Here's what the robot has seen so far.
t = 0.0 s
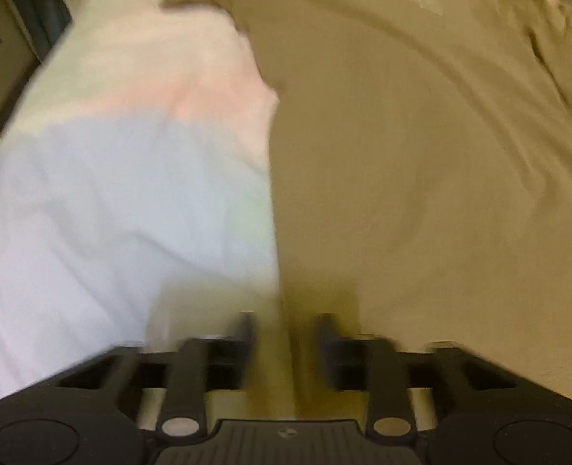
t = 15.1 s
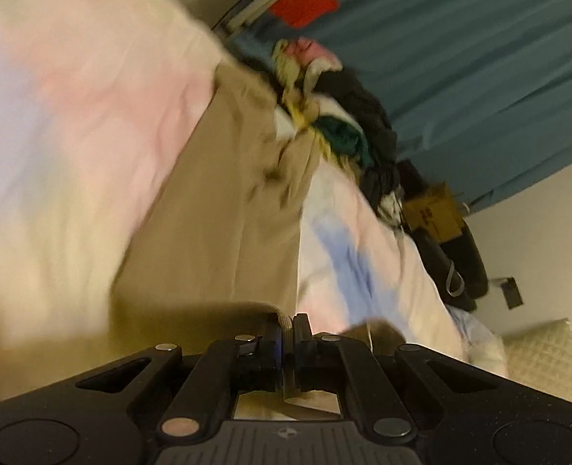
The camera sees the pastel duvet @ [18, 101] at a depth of 26 centimetres.
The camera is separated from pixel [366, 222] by 79 centimetres.
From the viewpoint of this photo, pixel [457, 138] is 175 centimetres away.
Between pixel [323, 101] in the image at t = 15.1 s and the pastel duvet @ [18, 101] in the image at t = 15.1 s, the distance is 113 centimetres.
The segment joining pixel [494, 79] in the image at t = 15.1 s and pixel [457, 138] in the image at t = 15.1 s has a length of 40 centimetres.
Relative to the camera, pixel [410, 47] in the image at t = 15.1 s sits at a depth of 144 centimetres.
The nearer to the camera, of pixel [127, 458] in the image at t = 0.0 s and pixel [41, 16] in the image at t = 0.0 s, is pixel [127, 458] in the image at t = 0.0 s.
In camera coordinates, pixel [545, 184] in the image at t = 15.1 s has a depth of 182 centimetres.
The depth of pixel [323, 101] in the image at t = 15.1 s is 125 centimetres.
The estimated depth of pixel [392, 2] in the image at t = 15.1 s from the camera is 130 centimetres.
